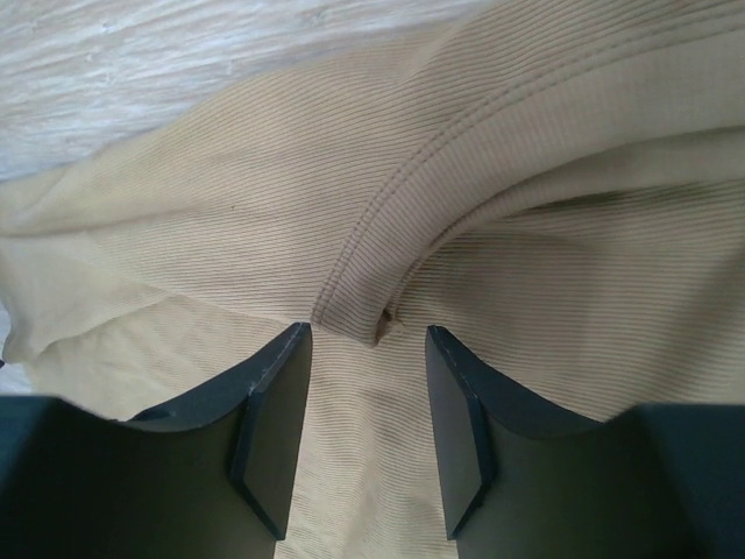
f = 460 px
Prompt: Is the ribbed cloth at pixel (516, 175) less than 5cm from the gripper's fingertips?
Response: No.

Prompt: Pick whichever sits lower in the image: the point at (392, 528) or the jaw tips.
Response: The point at (392, 528).

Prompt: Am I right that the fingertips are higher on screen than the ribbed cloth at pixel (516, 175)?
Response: No.

